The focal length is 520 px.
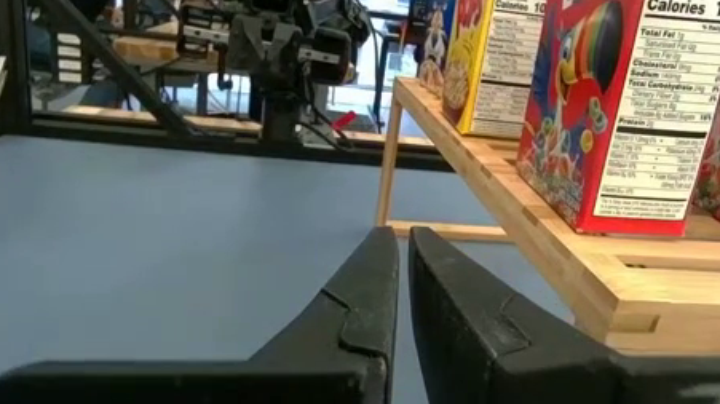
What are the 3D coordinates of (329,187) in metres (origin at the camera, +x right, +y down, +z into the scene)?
(-0.039, -0.019, 0.670)

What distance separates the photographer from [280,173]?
69.8 cm

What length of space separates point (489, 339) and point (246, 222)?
1.652 ft

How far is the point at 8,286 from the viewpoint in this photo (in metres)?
0.399

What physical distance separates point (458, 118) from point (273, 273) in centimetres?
22.9

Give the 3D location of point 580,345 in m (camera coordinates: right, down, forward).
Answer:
(0.026, 0.017, 0.063)

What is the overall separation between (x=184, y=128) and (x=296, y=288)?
40.0cm

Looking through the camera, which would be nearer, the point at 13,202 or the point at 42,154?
the point at 13,202

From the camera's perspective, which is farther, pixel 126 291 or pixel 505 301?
pixel 126 291

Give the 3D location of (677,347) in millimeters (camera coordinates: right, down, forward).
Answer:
(98, 44, 162)

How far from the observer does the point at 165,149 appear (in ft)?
2.442

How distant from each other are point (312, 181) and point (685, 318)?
557 millimetres

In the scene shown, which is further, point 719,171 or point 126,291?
point 126,291

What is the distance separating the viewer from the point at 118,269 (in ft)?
1.448

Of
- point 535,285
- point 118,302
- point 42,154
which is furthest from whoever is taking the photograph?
point 42,154

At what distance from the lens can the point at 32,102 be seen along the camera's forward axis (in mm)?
712

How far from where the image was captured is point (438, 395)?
3.33 inches

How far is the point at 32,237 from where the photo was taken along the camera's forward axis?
1.534ft

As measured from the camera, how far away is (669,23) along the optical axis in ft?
0.530

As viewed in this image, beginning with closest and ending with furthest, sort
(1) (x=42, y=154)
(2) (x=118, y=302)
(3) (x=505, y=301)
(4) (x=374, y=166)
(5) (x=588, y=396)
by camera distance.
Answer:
(5) (x=588, y=396) < (3) (x=505, y=301) < (2) (x=118, y=302) < (1) (x=42, y=154) < (4) (x=374, y=166)

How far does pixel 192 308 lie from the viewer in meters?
0.405

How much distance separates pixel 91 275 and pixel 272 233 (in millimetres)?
170

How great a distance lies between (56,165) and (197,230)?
243mm
